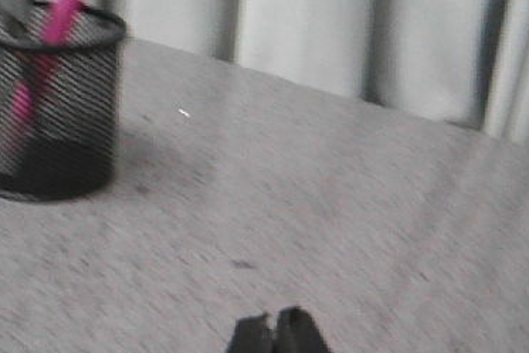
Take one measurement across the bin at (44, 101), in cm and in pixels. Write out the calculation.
Actual span ≈ 12.5 cm
Opposite edges: (43, 2), (43, 200)
Apparent span = 200 − 2 = 198 px
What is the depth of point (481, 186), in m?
0.516
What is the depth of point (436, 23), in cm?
63.3
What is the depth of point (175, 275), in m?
0.356
